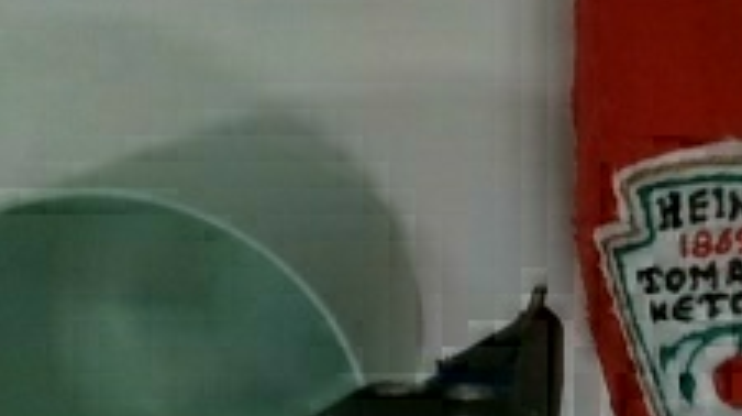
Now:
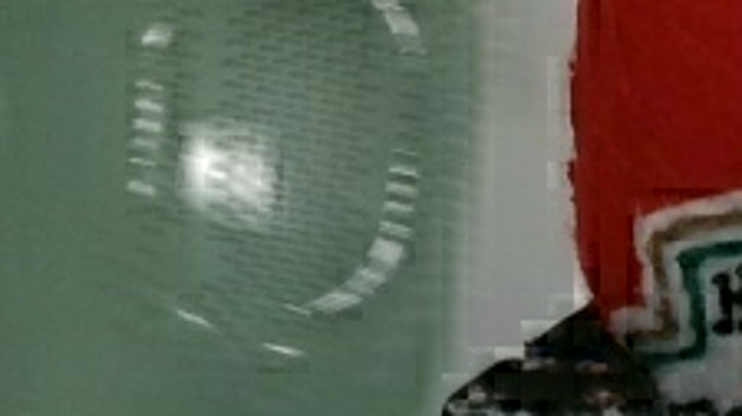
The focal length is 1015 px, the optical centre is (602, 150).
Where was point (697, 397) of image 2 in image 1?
moved
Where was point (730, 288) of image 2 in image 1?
moved
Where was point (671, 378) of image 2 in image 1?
moved
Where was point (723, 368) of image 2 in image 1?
moved
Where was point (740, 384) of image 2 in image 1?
moved
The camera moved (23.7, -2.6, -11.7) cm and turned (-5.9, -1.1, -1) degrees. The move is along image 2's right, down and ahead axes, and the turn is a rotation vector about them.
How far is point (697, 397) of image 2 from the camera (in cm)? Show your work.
Match in image 1: it moved, so can't triangulate
Depth: about 12.6 cm
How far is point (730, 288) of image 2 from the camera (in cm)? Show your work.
Match in image 1: it moved, so can't triangulate
Depth: about 12.7 cm
